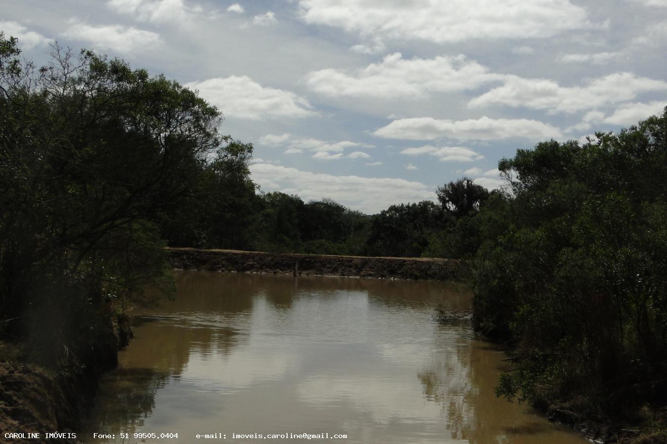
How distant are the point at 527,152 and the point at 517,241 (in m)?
12.4

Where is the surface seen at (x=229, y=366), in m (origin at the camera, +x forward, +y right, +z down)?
(13.28, -2.19, 3.03)

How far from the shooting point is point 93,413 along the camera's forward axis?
9.48m

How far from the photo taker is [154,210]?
39.5 feet

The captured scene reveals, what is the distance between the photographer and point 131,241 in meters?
13.8

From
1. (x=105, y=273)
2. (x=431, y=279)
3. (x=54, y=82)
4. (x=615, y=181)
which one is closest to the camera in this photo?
(x=54, y=82)

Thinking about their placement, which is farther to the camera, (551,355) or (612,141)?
(612,141)

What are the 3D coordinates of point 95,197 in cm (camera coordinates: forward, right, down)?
(1164, -437, -46)

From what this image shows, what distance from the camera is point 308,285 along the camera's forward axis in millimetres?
34594

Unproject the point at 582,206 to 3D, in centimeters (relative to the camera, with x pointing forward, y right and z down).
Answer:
(1323, 519, -32)

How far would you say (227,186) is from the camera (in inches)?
505

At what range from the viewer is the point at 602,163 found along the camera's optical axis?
658 inches

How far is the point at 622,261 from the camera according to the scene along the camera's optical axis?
30.2 feet

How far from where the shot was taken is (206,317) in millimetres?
20438

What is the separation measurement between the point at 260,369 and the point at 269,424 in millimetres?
3698

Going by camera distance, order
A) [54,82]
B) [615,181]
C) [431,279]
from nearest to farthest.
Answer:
[54,82] → [615,181] → [431,279]

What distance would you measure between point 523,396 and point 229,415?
478 centimetres

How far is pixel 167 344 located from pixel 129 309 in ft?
4.97

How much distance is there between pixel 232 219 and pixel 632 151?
35.4m

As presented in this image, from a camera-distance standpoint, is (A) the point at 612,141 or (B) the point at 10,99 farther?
(A) the point at 612,141

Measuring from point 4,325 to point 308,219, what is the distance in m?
59.1

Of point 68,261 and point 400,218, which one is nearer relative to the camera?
point 68,261

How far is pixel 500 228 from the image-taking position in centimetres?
1925
